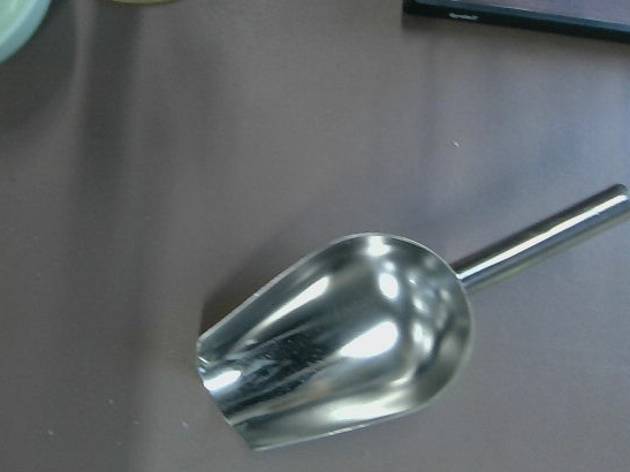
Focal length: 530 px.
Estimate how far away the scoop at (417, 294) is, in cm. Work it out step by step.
Physical span ~ 8.0 cm
Endpoints: (396, 237), (450, 381)
Span in pixels = sqrt((450 - 396)**2 + (381 - 237)**2) = 154 px
Distance from the camera = focal length * physical span / span in pixels = 530 * 8.0 / 154 = 27.5 cm
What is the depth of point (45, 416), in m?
0.30
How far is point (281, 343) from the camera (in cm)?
28.9
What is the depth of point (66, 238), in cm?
30.1
